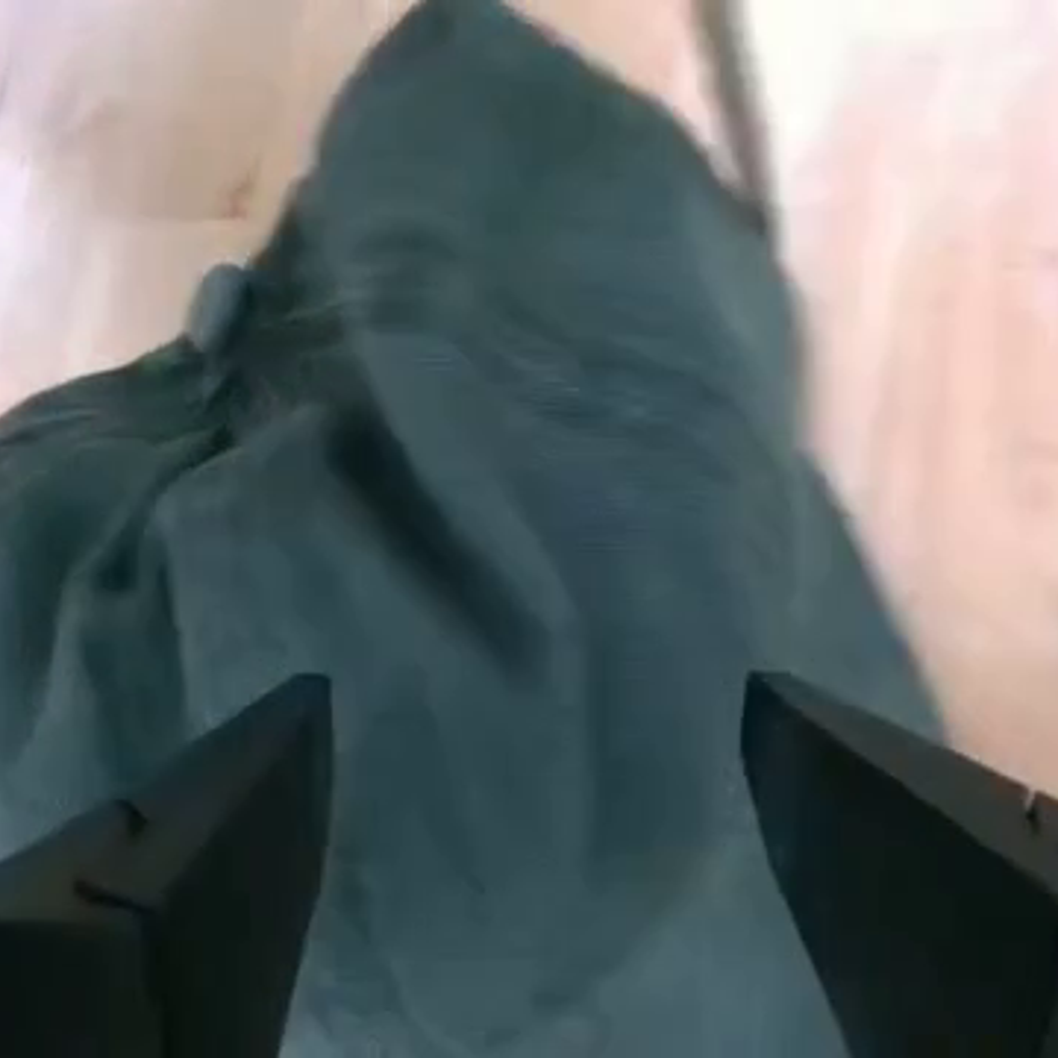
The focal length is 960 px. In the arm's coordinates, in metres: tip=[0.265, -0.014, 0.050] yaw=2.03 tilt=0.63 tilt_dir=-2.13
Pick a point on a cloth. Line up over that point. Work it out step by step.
Cloth: at (415, 471)
Going straight down, the gripper lands at: (607, 704)
Error right in the image ≈ -0.029 m
Error up in the image ≈ 0.038 m
Image right, in the arm's axes = (cos(yaw), sin(yaw)) = (cos(2.03), sin(2.03)) = (-0.443, 0.896)
Image up, in the arm's axes = (-sin(yaw), cos(yaw)) = (-0.896, -0.443)
Move = error right × image right + error up × image up = -0.029 × (-0.443, 0.896) + 0.038 × (-0.896, -0.443) = (-0.021, -0.043) m
Target = tip + move = (0.265, -0.014) + (-0.021, -0.043) = (0.244, -0.057) m
Distance to move = √((-0.021)² + (-0.043)²) = 0.048 m
Lined up before moving (within 0.02 m)? 0.048 ≥ 0.02, so no
